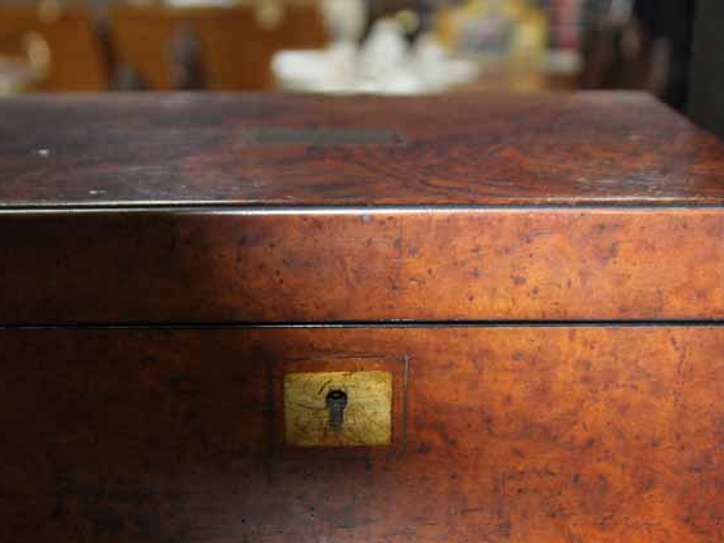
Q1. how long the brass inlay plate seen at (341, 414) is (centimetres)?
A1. 3.8 cm

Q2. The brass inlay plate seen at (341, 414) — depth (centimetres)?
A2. 60.1 cm

